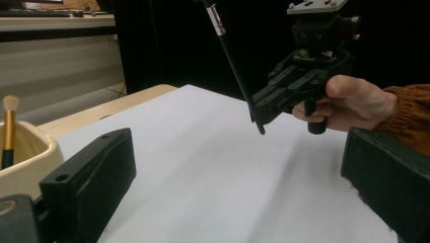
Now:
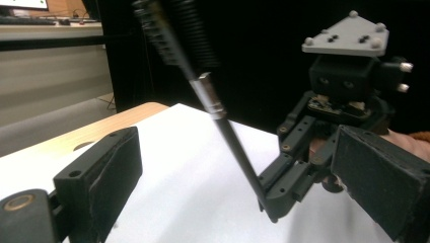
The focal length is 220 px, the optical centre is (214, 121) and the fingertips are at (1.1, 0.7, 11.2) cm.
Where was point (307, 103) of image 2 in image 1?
[292, 56]
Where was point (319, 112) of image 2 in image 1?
[300, 61]
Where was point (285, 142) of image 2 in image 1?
[272, 79]
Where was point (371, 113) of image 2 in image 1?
[336, 58]
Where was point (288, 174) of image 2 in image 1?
[271, 94]
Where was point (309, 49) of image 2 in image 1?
[292, 11]
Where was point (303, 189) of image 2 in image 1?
[281, 104]
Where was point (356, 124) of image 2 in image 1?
[323, 65]
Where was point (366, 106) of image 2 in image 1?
[333, 54]
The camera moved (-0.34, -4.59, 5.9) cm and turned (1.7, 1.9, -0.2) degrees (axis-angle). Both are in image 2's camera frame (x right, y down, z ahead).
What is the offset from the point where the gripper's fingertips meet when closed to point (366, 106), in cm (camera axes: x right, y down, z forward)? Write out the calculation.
In image 1: (333, 54)
Lens distortion: small
With the camera's turn undone = (333, 54) rotated by (-1.7, -1.9, 0.2) degrees = (323, 63)
Shift in x = 323 − 366 = -43 px
Pixels from centre = 323 − 214 = 109 px
Depth = (focal length × move right − pixels from centre × move ahead) / shift = (220 × (-0.34) − 109 × 5.9) / (-43) = (-74.8 − 643.1) / (-43) = -717.9 / (-43) = 16.7 cm
Right of the camera ≈ 11.7 cm
Down from the camera ≈ -1.1 cm
Offset = (right, down, depth) − fingertips = (11.7, -1.1, 16.7) − (1.1, 0.7, 11.2) = (10.6, -1.8, 5.5) cm
Between the fingers? no
